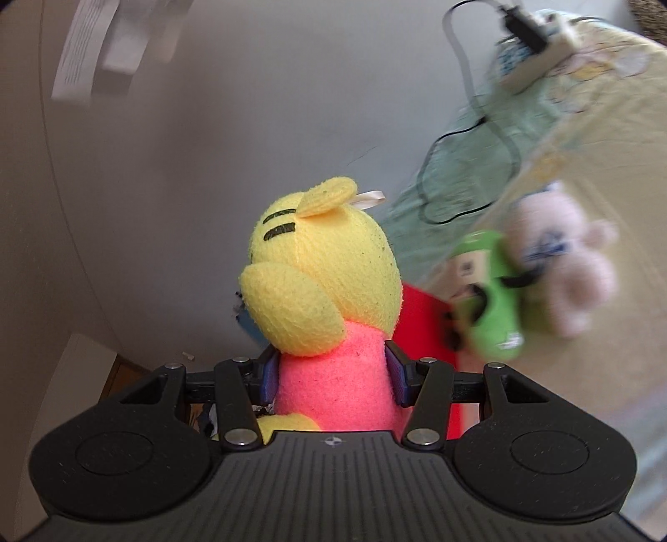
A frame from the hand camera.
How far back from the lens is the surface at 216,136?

~67.6 cm

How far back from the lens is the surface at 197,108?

~61.7 cm

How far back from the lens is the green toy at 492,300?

~22.4 cm

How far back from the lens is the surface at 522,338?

~23.3 cm

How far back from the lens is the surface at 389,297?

~12.8 cm

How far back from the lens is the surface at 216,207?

~85.2 cm

